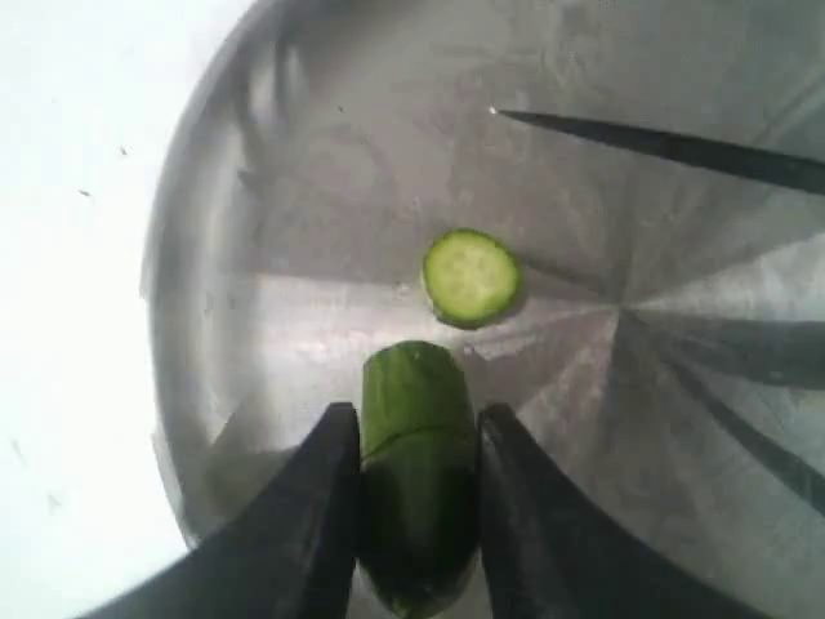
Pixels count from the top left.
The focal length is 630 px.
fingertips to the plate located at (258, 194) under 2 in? no
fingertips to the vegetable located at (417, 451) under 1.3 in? yes
